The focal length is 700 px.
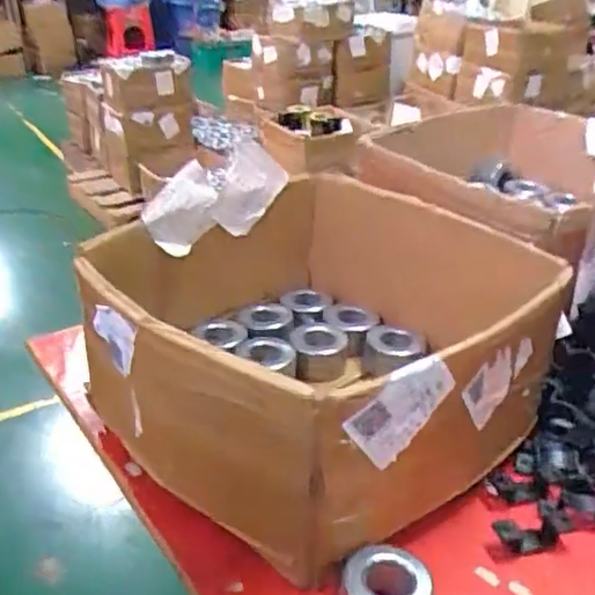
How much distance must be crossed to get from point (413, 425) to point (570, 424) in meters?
0.237

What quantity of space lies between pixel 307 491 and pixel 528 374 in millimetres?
228

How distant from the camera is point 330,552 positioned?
48.2 cm

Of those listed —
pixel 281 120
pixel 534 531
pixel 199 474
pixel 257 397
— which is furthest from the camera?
pixel 281 120

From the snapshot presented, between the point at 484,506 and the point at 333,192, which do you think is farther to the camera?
the point at 333,192

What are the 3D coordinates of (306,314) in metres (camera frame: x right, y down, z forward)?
(0.009, 0.020, 0.802)

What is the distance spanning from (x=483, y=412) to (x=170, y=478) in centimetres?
25.4

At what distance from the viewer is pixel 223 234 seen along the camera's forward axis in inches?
29.38

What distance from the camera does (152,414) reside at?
54.6 cm

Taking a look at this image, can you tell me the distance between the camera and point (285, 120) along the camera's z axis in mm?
2567

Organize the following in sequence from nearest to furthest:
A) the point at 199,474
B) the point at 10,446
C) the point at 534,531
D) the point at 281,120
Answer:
the point at 199,474
the point at 534,531
the point at 10,446
the point at 281,120

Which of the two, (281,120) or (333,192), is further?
(281,120)

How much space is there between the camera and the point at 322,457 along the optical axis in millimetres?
449

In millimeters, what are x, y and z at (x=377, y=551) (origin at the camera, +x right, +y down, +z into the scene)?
(58, 184, 496)

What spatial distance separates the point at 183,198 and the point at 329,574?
1.281 ft

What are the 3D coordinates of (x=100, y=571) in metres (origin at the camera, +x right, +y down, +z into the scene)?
(-0.428, 0.594, 1.451)

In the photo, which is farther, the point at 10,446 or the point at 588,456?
the point at 10,446

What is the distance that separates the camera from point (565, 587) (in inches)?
20.61

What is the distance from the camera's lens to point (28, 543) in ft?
4.897

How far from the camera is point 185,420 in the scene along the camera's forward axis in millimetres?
509

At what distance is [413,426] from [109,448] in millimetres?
307

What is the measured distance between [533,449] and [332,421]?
11.38 inches

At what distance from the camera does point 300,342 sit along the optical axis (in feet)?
2.441
